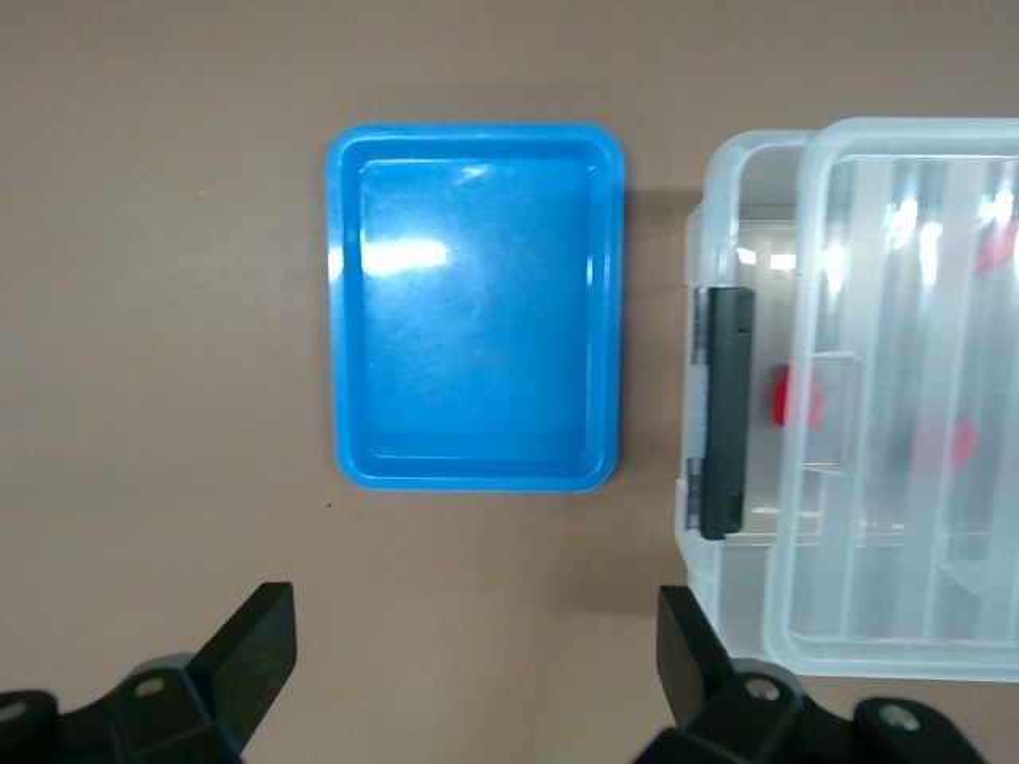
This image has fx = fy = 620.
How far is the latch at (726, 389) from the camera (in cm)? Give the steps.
Actual span ≈ 17.7 cm
Opposite edges: (719, 539), (732, 288)
Apparent span = √((732 - 719)² + (539 - 288)²) = 251 px
Depth = focal length × actual span / apparent span = 620 × 17.7 / 251 = 43.7 cm
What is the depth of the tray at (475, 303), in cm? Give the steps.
Actual span ≈ 33.5 cm
Opposite edges: (475, 124), (475, 491)
Apparent span = 491 - 124 = 367 px
Depth = focal length × actual span / apparent span = 620 × 33.5 / 367 = 56.6 cm
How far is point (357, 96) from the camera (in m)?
0.565
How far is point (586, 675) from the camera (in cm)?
64.5
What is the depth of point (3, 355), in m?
0.603
